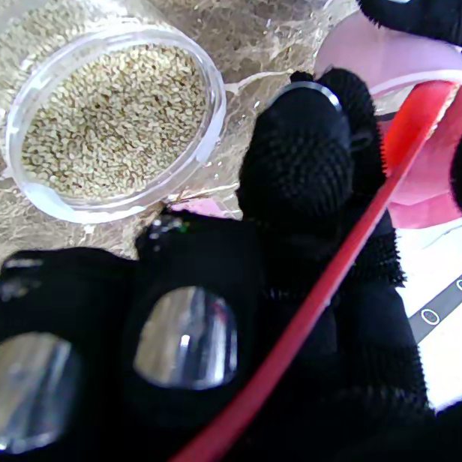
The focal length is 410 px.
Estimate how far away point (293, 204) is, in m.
0.077
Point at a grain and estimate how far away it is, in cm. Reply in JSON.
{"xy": [113, 129], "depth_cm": 15.3}
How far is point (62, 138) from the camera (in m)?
0.140
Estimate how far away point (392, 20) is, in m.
0.138
